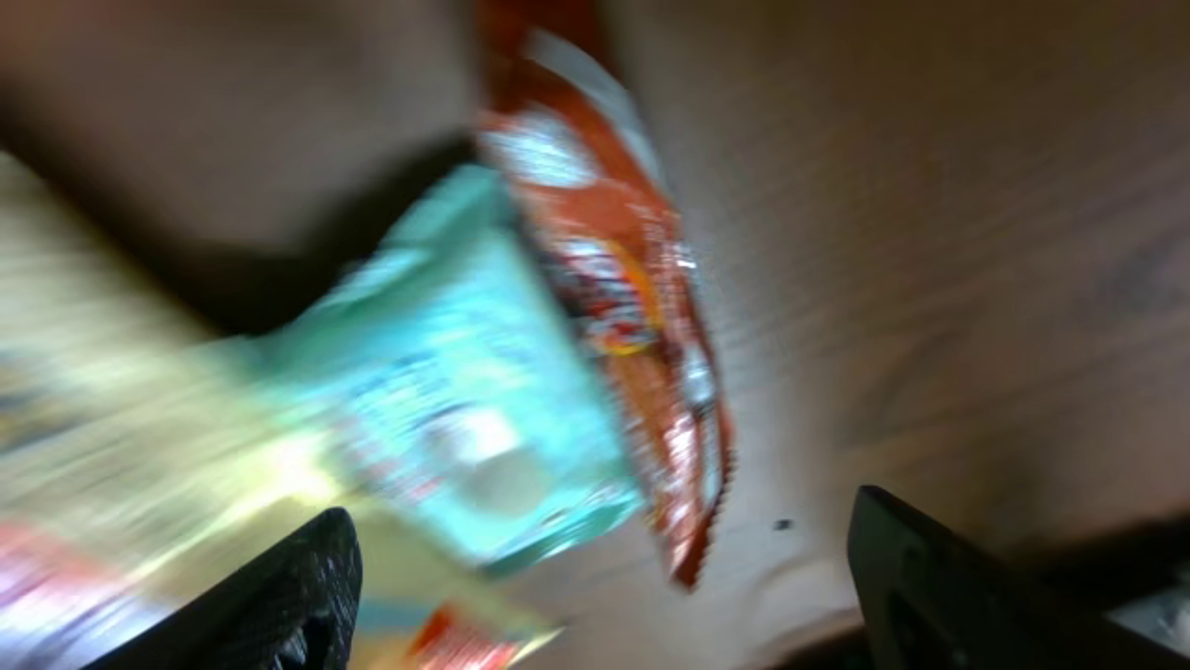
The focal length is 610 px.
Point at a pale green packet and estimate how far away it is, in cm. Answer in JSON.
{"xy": [432, 356], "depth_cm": 13.7}
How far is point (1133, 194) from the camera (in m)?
0.18
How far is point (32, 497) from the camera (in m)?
0.12
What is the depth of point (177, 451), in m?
0.14
